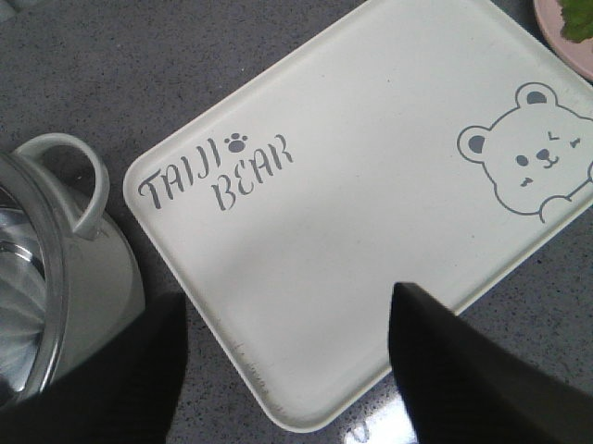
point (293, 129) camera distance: 41.6 centimeters
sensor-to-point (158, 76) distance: 45.3 centimeters
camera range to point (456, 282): 36.0 centimeters
